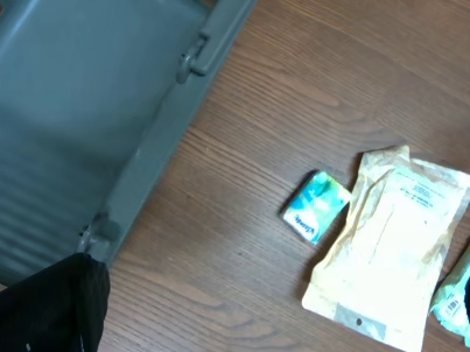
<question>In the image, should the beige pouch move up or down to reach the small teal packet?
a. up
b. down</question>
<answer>a. up</answer>
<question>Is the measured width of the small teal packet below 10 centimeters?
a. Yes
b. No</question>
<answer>a. Yes</answer>
